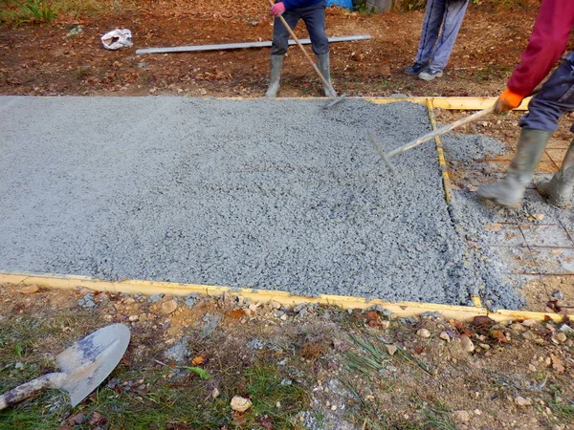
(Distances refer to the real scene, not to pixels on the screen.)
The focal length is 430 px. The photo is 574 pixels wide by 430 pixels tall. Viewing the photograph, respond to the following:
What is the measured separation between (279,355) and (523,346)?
3.24ft

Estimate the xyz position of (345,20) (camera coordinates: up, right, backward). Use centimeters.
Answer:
(260, 78, -567)

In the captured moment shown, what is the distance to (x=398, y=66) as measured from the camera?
14.4 ft

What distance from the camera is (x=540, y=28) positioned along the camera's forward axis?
184 centimetres

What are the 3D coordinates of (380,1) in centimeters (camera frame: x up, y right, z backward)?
(293, 128, -582)

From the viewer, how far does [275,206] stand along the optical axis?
239cm

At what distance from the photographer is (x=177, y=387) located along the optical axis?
1643 millimetres

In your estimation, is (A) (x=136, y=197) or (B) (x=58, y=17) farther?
(B) (x=58, y=17)

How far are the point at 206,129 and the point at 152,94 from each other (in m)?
1.35

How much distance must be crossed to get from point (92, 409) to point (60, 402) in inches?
5.3

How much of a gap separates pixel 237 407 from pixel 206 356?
28 cm

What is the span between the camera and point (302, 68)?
14.5ft

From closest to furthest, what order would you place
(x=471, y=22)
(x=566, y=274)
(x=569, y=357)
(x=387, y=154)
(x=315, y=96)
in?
1. (x=569, y=357)
2. (x=566, y=274)
3. (x=387, y=154)
4. (x=315, y=96)
5. (x=471, y=22)

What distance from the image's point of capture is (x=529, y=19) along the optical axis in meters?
5.17

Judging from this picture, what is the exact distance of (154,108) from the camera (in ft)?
11.3

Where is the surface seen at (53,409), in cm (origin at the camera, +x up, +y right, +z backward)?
(-73, -88, -160)

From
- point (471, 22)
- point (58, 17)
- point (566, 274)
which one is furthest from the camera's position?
point (58, 17)

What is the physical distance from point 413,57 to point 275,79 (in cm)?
168

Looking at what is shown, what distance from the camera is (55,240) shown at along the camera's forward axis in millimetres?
2295

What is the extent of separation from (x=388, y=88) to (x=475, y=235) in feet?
6.90

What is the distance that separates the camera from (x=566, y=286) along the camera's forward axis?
1979 millimetres

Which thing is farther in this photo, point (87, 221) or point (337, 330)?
point (87, 221)
